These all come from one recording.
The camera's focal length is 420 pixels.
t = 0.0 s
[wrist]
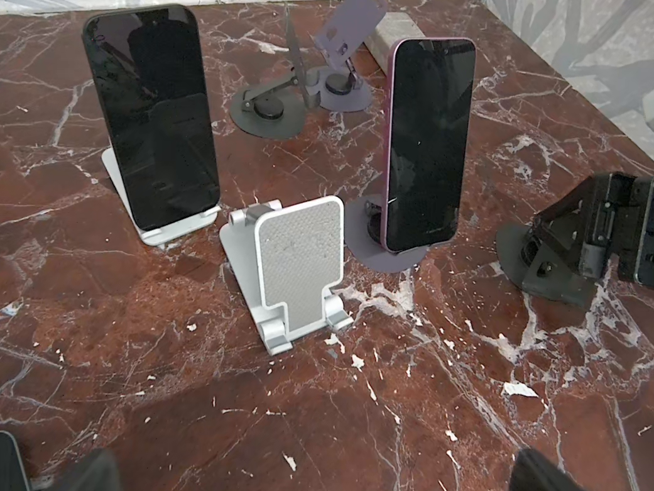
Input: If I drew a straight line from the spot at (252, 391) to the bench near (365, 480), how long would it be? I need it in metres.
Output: 0.09 metres
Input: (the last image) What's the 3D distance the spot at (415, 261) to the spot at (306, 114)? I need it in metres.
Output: 0.20 metres
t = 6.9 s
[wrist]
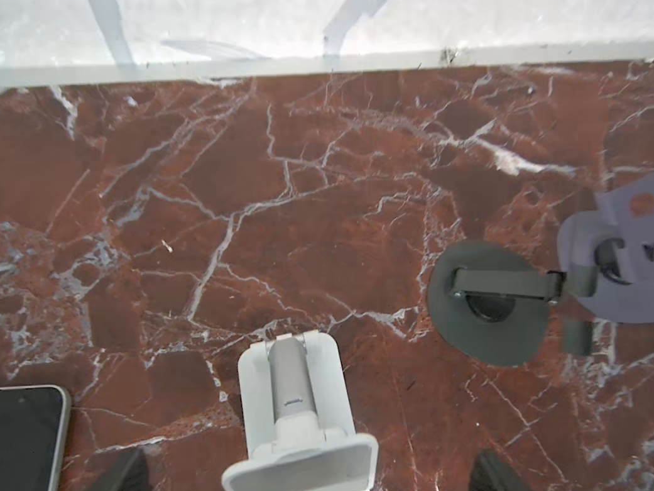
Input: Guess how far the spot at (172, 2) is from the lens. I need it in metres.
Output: 0.36 metres
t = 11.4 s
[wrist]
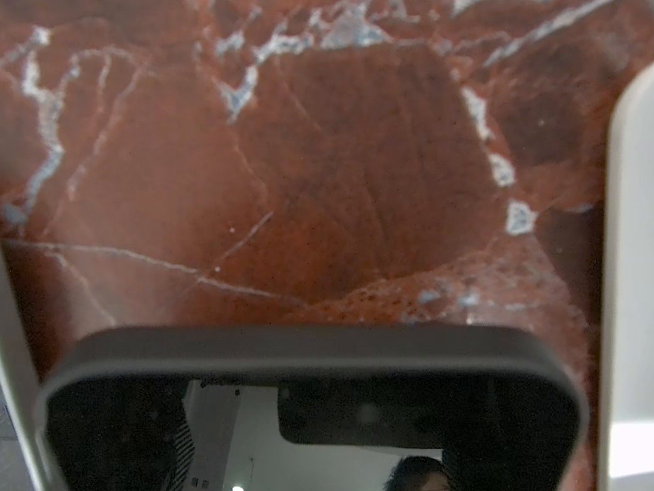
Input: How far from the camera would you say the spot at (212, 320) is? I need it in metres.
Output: 0.08 metres
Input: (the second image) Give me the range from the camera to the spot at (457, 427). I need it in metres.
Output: 0.27 metres
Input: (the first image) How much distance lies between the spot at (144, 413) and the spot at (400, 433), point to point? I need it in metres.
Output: 0.18 metres
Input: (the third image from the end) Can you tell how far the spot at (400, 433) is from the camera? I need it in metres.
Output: 0.31 metres
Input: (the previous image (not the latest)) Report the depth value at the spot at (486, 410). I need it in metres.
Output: 0.27 metres
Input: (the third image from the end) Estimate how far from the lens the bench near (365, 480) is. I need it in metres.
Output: 0.28 metres
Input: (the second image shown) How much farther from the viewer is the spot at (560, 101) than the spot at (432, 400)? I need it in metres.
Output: 0.10 metres
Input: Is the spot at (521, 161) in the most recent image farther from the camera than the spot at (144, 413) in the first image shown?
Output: no
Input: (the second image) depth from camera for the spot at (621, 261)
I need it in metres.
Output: 0.26 metres
